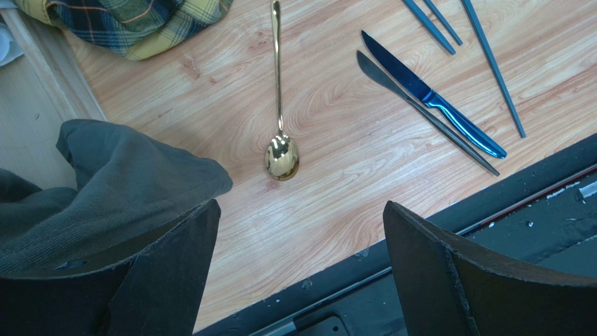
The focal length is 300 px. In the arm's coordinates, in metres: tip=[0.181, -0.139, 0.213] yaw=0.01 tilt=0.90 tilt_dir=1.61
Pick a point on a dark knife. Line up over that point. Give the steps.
Dark knife: at (420, 112)
Where the gripper would land: (310, 191)
Error right in the picture ~ 0.126 m
Error up in the picture ~ 0.091 m
Picture right, in the arm's axes = (cos(yaw), sin(yaw)) = (cos(0.01), sin(0.01)) = (1.000, 0.010)
Picture up, in the arm's axes = (-sin(yaw), cos(yaw)) = (-0.010, 1.000)
Move = error right * picture right + error up * picture up = 0.126 * (1.000, 0.010) + 0.091 * (-0.010, 1.000) = (0.125, 0.092) m
New position = tip + move = (0.181, -0.139) + (0.125, 0.092) = (0.306, -0.047) m
Distance to move = sqrt(0.125**2 + 0.092**2) = 0.155 m
Lined up before moving (within 0.02 m)? 0.155 >= 0.02, so no
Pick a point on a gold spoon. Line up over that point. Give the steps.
Gold spoon: at (280, 150)
Where the gripper would land: (310, 191)
Error right in the picture ~ -0.034 m
Error up in the picture ~ 0.045 m
Picture right, in the arm's axes = (cos(yaw), sin(yaw)) = (cos(0.01), sin(0.01)) = (1.000, 0.010)
Picture up, in the arm's axes = (-sin(yaw), cos(yaw)) = (-0.010, 1.000)
Move = error right * picture right + error up * picture up = -0.034 * (1.000, 0.010) + 0.045 * (-0.010, 1.000) = (-0.034, 0.045) m
New position = tip + move = (0.181, -0.139) + (-0.034, 0.045) = (0.147, -0.094) m
Distance to move = sqrt((-0.034)**2 + 0.045**2) = 0.056 m
Lined up before moving (within 0.02 m)? 0.056 >= 0.02, so no
